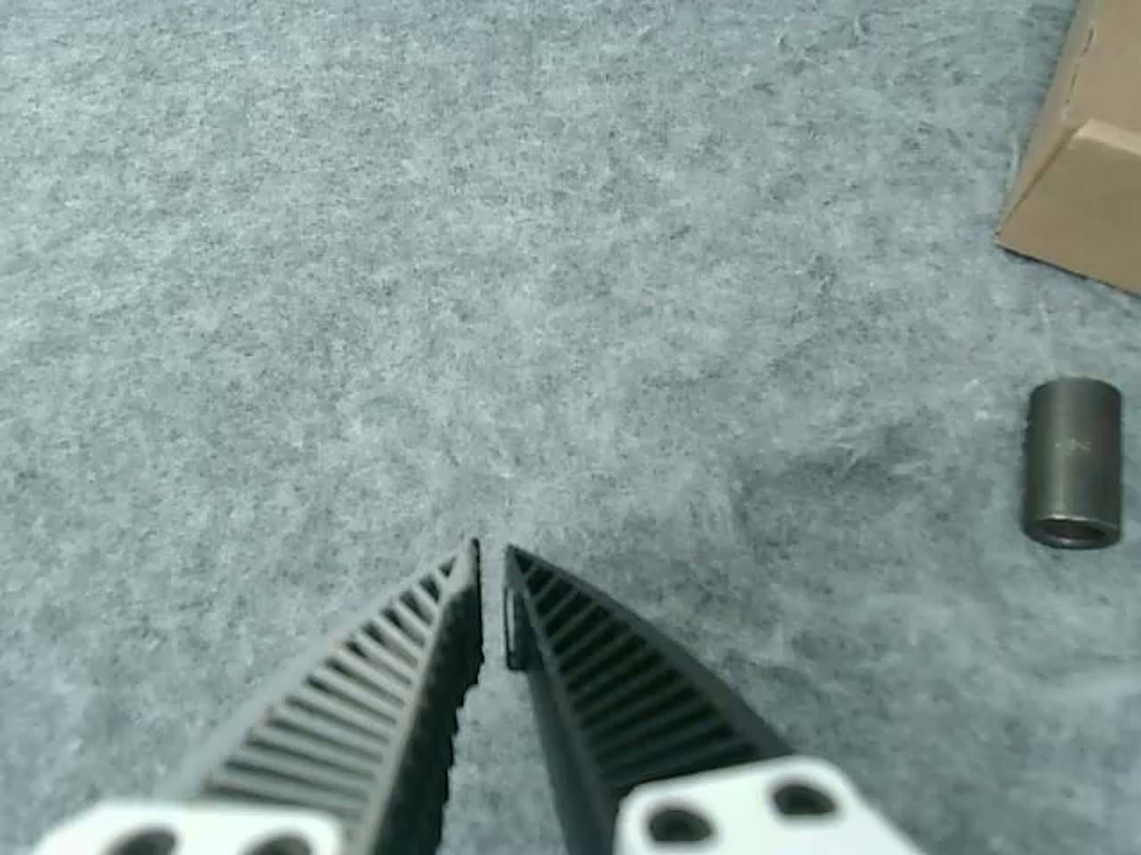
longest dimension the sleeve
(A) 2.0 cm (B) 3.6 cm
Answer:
B
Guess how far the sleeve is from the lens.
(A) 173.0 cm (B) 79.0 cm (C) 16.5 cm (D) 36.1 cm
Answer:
C
